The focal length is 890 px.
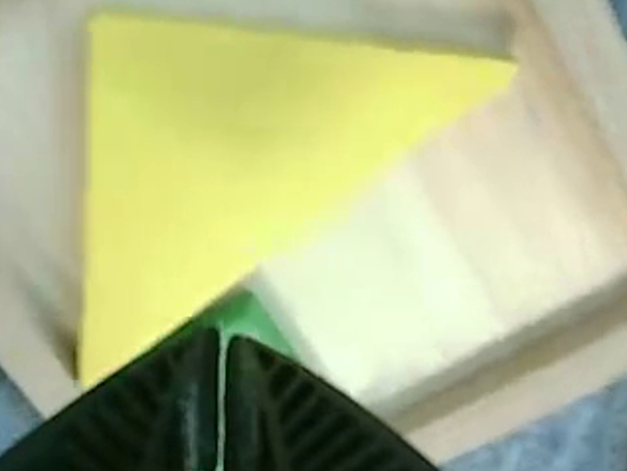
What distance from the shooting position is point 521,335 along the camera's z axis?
0.550ft

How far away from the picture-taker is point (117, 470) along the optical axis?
9.7cm

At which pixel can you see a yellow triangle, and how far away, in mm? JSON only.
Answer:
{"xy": [238, 163], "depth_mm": 147}

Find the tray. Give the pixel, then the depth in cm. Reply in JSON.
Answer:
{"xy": [550, 52], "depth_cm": 14.8}

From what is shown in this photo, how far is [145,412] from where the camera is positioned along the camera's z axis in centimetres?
10.6

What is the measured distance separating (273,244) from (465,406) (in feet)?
0.155

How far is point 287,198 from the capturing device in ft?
0.493

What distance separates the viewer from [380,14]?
14.5 centimetres

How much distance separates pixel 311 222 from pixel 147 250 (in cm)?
2.9

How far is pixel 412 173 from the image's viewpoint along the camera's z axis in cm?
15.6

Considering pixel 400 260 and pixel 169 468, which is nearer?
pixel 169 468

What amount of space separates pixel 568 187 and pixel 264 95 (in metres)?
0.056

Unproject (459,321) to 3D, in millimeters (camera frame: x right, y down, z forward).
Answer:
(27, 16, 167)

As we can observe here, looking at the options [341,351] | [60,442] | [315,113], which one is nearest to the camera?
[60,442]

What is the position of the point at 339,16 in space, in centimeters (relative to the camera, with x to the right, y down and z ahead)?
(0.4, -3.6, 14.4)

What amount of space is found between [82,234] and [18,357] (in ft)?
0.084

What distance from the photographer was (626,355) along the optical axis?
16.4 centimetres

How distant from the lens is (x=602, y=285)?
0.538 ft

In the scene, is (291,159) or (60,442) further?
(291,159)
